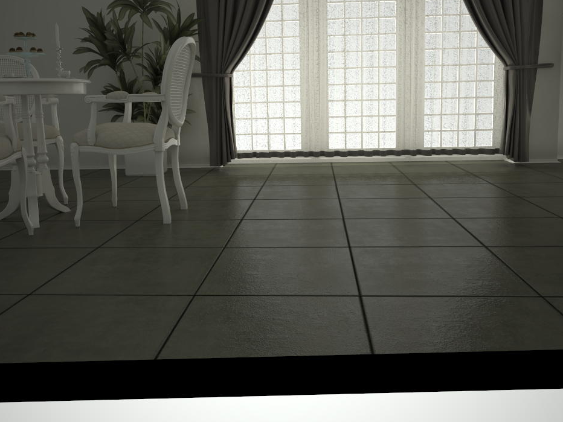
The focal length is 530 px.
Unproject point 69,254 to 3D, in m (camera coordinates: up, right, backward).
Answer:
(-0.20, -0.98, -2.48)

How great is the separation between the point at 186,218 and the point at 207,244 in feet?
1.98

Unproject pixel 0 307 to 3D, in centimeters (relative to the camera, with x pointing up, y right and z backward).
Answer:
(-33, -96, -186)

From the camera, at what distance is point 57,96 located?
5.50 m

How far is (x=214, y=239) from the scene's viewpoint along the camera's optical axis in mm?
2675

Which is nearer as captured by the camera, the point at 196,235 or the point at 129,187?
the point at 196,235

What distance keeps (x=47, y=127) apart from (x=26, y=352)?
2420mm

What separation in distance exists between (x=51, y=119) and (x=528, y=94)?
482 centimetres

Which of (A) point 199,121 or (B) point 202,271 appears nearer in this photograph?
(B) point 202,271

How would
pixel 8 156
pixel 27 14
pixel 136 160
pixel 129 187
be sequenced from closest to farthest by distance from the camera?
pixel 8 156 → pixel 129 187 → pixel 136 160 → pixel 27 14

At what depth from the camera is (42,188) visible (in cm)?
324

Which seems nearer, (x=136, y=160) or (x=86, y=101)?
(x=86, y=101)

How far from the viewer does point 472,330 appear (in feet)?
5.27

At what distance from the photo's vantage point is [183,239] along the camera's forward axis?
2688 millimetres

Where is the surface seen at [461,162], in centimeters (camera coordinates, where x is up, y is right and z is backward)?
(49, 184, -544)

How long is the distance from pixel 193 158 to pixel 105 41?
4.94ft

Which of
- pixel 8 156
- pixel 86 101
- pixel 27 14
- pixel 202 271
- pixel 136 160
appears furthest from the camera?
pixel 27 14

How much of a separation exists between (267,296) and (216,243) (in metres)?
0.76

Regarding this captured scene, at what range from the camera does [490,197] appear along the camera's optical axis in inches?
142

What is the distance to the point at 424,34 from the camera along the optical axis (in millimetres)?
5098

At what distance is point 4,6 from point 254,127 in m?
2.87

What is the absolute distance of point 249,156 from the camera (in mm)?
5414

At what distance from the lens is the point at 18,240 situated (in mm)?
2748
